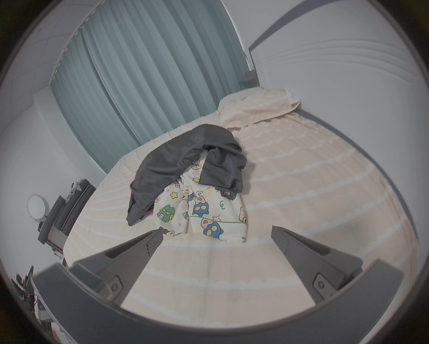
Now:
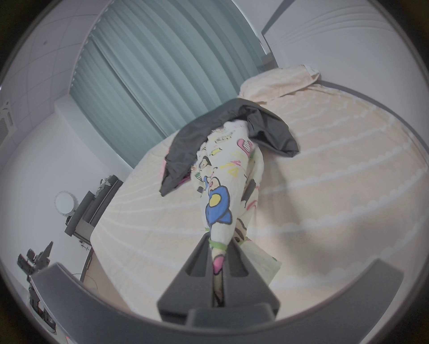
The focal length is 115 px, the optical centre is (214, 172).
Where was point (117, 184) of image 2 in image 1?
[88, 190]
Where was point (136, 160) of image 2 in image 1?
[109, 164]
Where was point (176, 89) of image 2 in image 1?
[154, 95]
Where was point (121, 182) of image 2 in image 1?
[93, 188]
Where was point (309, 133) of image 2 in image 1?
[275, 179]
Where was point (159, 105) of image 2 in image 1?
[136, 110]
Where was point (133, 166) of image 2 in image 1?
[105, 171]
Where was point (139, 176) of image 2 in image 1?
[108, 190]
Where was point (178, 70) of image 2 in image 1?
[159, 77]
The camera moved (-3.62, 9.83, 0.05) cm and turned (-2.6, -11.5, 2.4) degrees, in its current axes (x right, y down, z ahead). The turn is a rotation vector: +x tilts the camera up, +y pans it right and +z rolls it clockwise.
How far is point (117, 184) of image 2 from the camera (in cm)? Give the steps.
In image 1: (88, 190)
Lens distortion: too large to triangulate
Depth ≈ 215.6 cm
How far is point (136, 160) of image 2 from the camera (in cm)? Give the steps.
In image 1: (109, 164)
Lens distortion: too large to triangulate
Depth ≈ 228.7 cm
